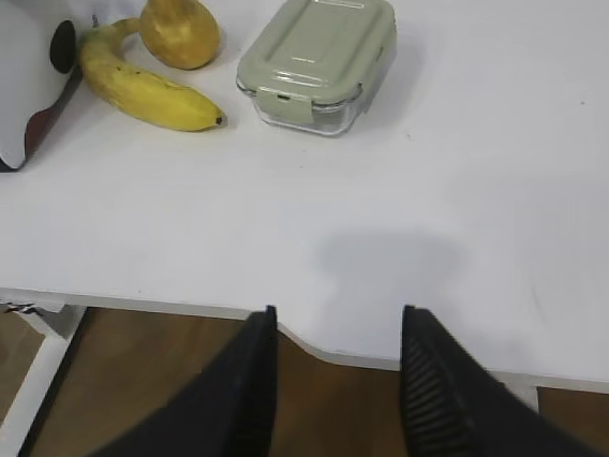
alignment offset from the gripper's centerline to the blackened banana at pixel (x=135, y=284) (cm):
Not in this picture
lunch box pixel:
(x=317, y=60)
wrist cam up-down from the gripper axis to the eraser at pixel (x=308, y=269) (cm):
Not in view
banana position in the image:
(x=142, y=85)
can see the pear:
True
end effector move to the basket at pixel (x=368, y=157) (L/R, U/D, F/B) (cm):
Not in the image
